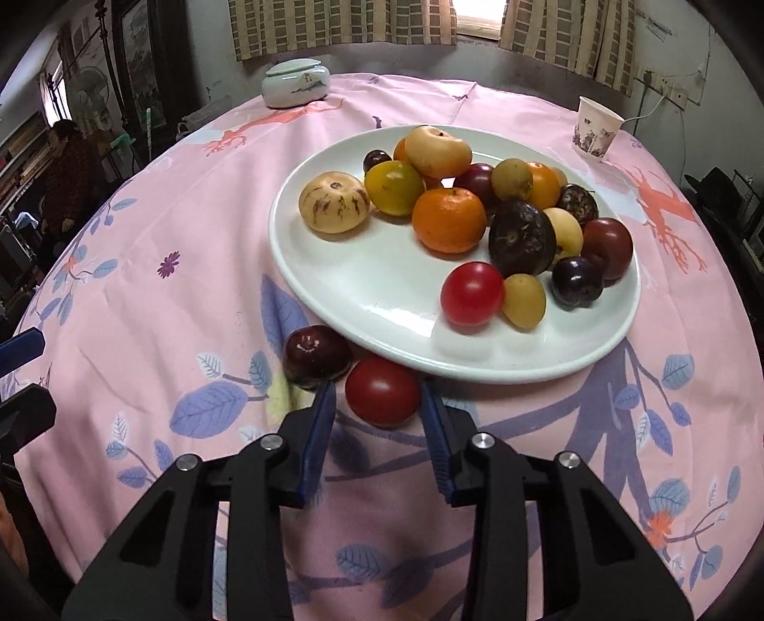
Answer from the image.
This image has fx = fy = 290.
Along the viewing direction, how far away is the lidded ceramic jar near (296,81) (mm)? 388 millimetres
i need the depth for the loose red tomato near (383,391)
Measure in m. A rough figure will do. 0.11 metres
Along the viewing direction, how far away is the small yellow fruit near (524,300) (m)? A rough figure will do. 0.13 metres
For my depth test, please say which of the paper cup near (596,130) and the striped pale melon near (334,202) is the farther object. the paper cup
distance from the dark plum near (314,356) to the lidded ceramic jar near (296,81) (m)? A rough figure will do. 0.52 metres
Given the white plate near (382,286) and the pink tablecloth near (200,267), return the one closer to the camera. the white plate
